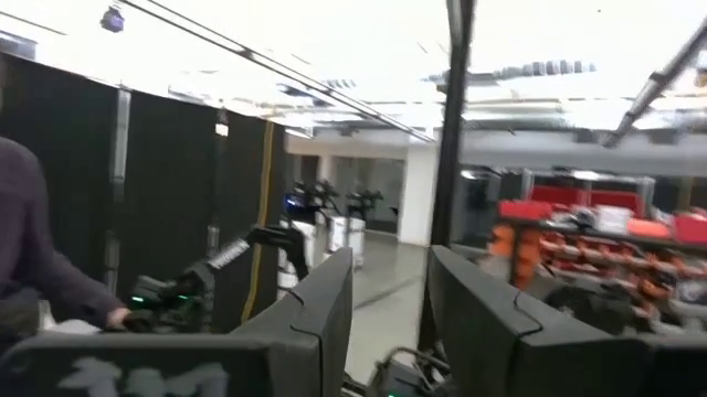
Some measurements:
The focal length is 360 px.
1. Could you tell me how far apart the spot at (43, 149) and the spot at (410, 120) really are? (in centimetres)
Around 441.2 centimetres
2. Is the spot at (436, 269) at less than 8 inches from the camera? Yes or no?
Yes
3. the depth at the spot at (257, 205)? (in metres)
Around 2.290 metres
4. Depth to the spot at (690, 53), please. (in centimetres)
Around 208.2 centimetres
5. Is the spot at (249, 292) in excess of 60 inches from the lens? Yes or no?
Yes
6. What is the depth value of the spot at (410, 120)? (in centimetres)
Around 527.3 centimetres
